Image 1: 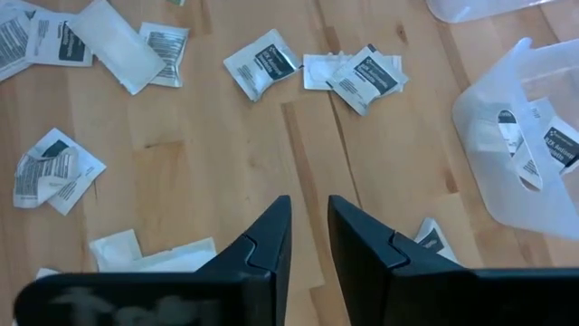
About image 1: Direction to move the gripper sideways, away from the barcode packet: right.
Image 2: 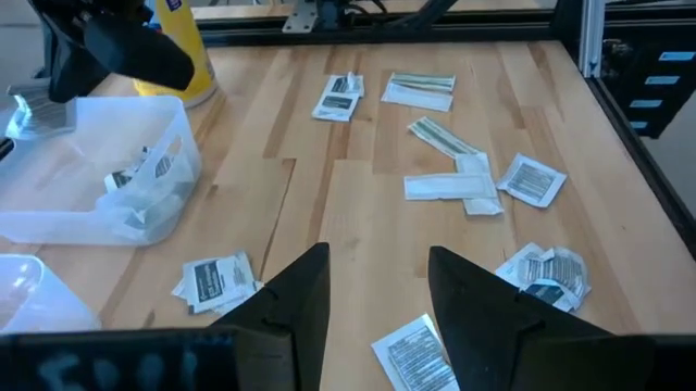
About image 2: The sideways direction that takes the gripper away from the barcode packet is left.
